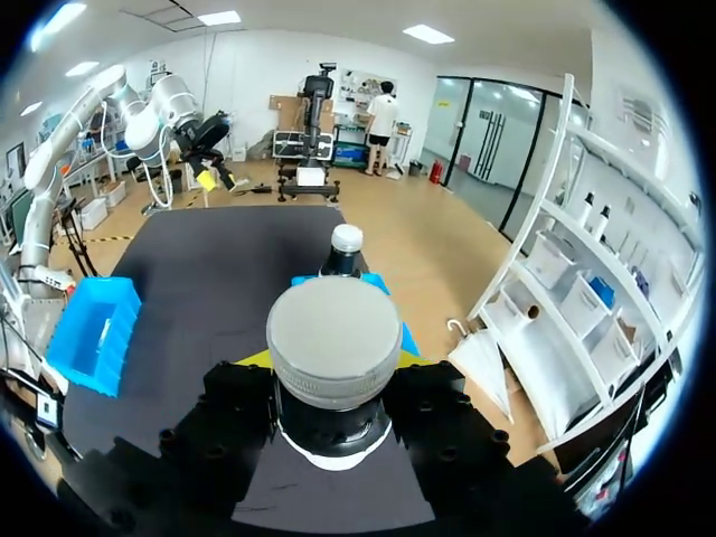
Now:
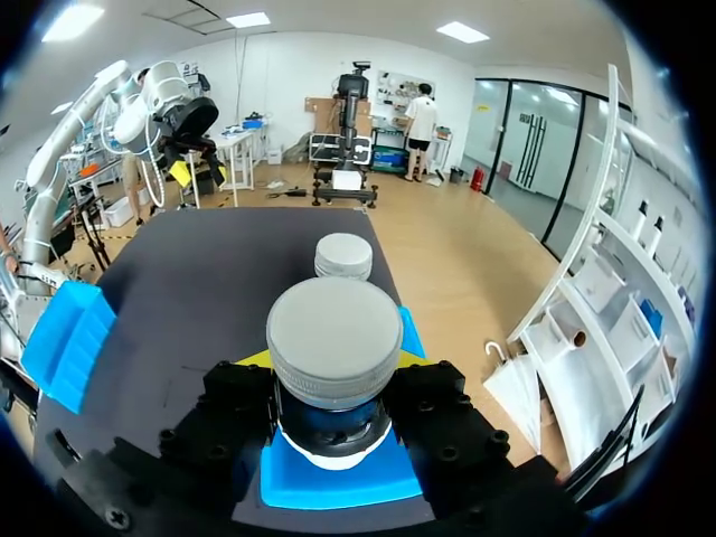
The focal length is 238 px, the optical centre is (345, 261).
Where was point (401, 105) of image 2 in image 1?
[362, 102]
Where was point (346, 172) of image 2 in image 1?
[310, 169]
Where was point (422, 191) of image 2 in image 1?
[382, 185]
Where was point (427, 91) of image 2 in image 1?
[389, 89]
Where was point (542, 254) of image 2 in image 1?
[498, 240]
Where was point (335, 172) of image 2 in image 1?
[299, 169]
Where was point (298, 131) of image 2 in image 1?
[262, 128]
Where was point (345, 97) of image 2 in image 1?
[310, 97]
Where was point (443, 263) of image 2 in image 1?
[404, 251]
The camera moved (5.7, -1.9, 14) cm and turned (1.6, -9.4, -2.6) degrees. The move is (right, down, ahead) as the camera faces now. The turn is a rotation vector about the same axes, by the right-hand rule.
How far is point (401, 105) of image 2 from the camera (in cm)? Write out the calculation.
Same point in image 1: (362, 102)
Lens distortion: too large to triangulate
Depth by eye ~ 347.8 cm
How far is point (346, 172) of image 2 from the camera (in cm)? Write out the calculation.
Same point in image 1: (310, 169)
Lens distortion: small
With the camera's turn undone = (310, 169) rotated by (-1.6, 9.4, 2.6) degrees = (353, 177)
Disparity in x = 353 - 346 = 7 px, too small to triangulate
Depth by eye ~ 233.8 cm
